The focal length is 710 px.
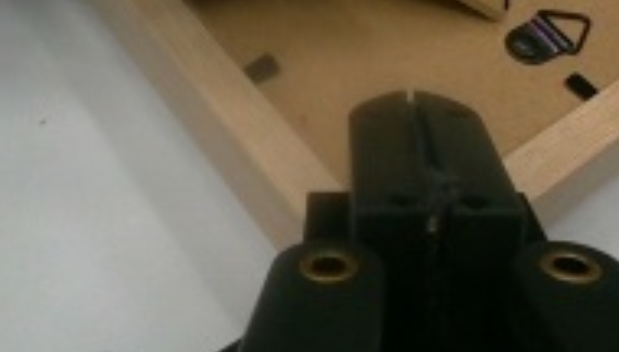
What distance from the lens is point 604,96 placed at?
0.409ft

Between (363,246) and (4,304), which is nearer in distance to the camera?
(363,246)

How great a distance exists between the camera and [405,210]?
0.08m

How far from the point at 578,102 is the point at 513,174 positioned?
0.03 meters

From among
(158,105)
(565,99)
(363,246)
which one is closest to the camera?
(363,246)

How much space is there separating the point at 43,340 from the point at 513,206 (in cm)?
9.3

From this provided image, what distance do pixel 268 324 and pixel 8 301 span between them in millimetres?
88

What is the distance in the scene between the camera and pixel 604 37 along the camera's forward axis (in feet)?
0.45

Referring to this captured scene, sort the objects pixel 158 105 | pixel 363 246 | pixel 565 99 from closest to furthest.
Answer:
pixel 363 246 < pixel 565 99 < pixel 158 105

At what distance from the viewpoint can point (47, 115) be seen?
0.520ft

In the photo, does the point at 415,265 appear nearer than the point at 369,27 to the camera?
Yes

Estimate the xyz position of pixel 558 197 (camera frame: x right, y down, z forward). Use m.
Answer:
(0.043, 0.004, 0.121)

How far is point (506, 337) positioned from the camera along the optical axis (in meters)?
0.08

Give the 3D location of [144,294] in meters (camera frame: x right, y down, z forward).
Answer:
(-0.031, 0.022, 0.136)

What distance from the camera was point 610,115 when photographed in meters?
0.12

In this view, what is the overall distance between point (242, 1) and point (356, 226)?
0.08 m

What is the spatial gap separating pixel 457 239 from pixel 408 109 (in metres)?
0.03

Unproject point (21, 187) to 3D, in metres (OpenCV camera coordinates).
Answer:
(-0.059, 0.002, 0.148)

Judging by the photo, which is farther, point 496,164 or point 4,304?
point 4,304

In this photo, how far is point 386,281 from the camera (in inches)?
2.79

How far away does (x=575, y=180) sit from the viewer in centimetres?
12.3

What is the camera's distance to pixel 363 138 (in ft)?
0.30
